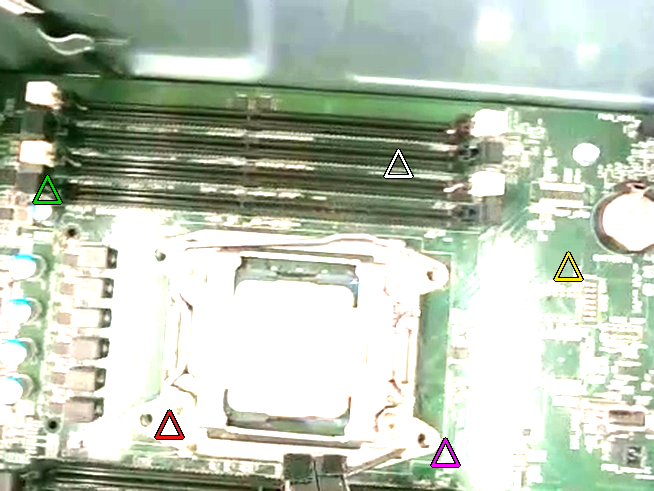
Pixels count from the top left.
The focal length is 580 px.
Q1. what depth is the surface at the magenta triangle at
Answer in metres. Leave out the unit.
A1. 0.196

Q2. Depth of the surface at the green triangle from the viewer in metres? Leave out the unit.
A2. 0.182

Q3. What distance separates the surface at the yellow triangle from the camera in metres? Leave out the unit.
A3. 0.206

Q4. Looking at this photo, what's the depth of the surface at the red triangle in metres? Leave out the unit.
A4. 0.185

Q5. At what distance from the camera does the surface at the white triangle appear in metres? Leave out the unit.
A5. 0.203

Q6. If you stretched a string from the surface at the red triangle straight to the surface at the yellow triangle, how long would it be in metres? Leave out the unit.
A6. 0.146

